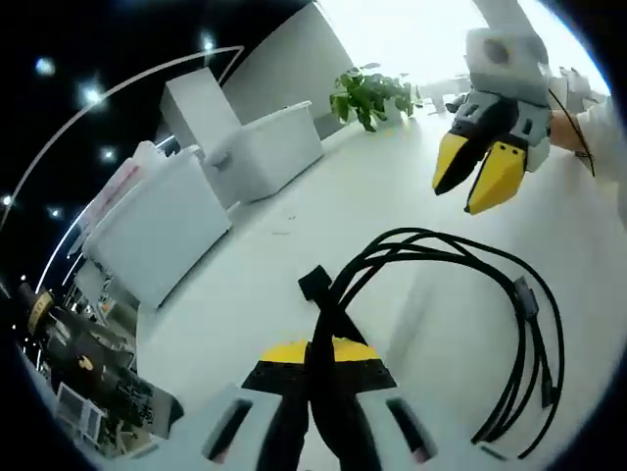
**Question:** Can you tell if pixel (229, 191) is more than 100 centimetres away from the camera?
[1] Yes
[2] No
**Answer:** 2

**Question:** Quick check: how far is pixel (448, 208) from pixel (229, 181)?
[1] 141 centimetres
[2] 293 centimetres
[3] 32 centimetres
[4] 67 centimetres
**Answer:** 4

**Question:** What's the distance from my viewpoint to pixel (293, 81)?
[1] 157 centimetres
[2] 239 centimetres
**Answer:** 2

**Question:** am i right that pixel (271, 240) is further from camera than pixel (221, 325)
[1] Yes
[2] No
**Answer:** 1

